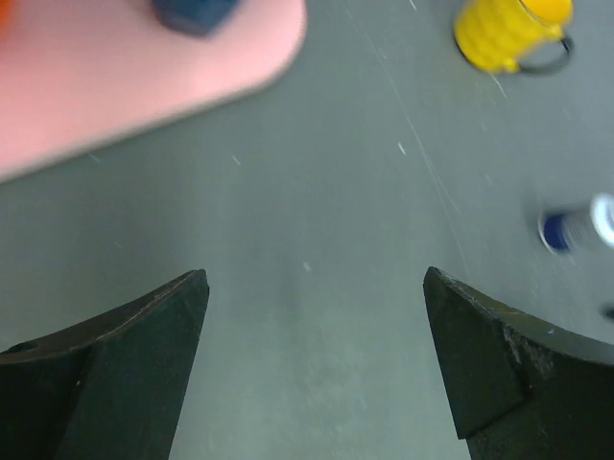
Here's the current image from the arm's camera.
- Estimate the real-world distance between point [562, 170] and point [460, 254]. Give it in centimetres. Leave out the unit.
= 20.9
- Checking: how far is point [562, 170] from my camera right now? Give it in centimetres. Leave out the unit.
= 46.3
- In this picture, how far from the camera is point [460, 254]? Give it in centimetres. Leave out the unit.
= 37.8
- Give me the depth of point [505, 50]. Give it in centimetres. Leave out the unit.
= 40.9
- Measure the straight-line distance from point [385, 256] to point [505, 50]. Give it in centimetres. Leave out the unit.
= 27.3
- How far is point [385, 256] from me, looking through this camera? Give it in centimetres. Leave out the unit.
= 34.7
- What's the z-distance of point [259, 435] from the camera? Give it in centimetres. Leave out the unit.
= 27.8
